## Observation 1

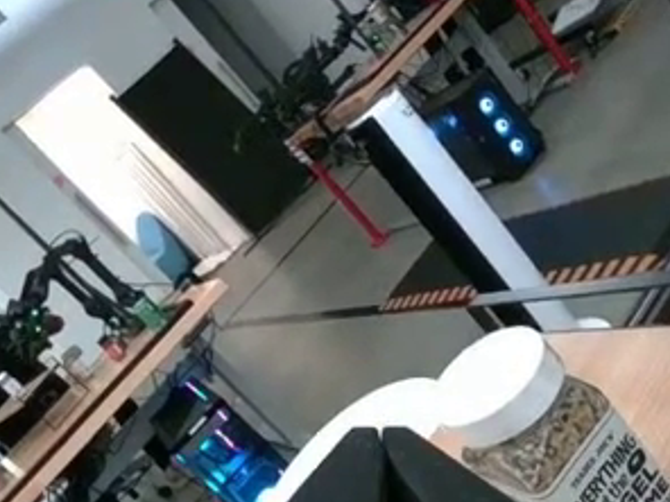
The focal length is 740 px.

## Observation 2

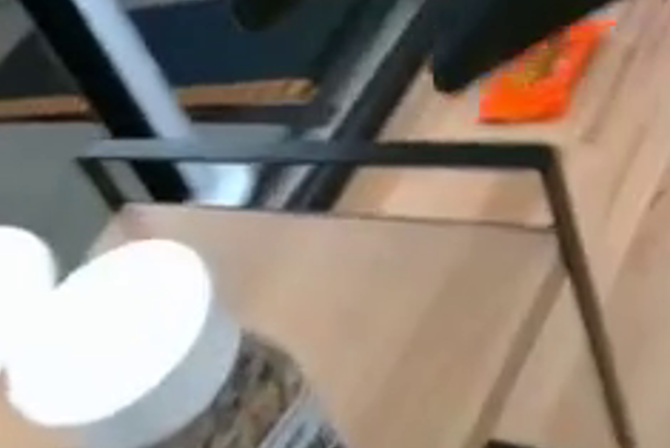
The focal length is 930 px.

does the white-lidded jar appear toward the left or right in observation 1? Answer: Right.
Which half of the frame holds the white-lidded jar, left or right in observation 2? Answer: Left.
